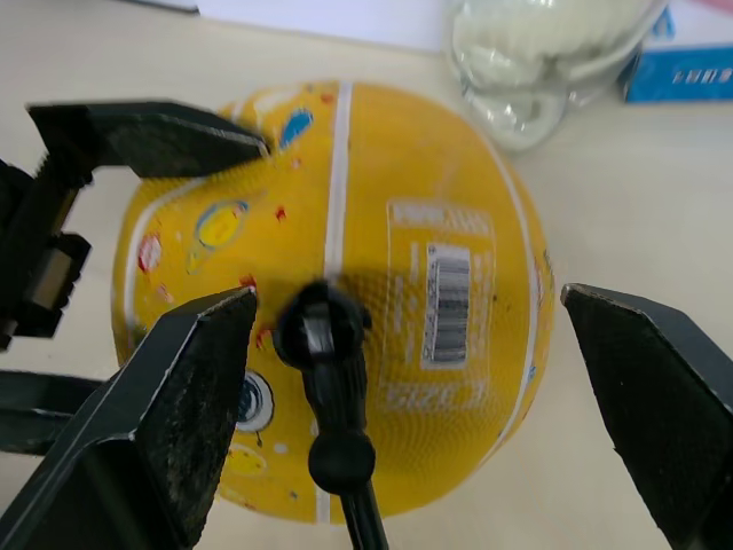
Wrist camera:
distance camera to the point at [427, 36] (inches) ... 15.2
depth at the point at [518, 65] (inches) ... 12.6
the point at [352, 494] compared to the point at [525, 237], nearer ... point at [352, 494]
